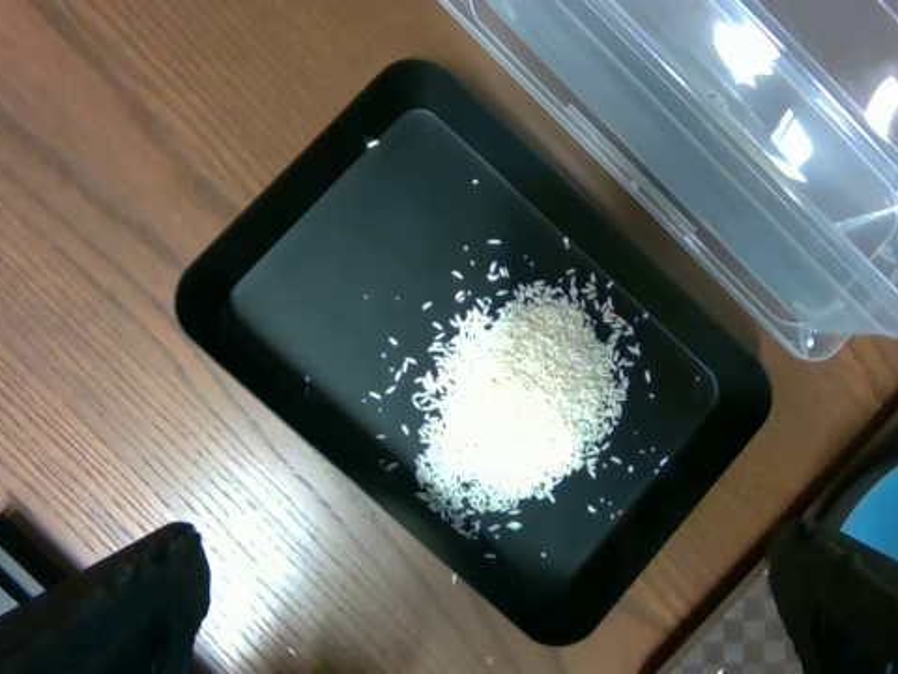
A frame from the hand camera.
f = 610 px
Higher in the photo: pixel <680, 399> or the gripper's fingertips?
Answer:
In the photo, pixel <680, 399> appears higher than the gripper's fingertips.
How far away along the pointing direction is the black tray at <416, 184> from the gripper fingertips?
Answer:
That'd be 281 millimeters.
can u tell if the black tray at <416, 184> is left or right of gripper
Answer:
It's left for the black tray at <416, 184>.
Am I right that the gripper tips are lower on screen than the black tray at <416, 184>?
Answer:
Yes.
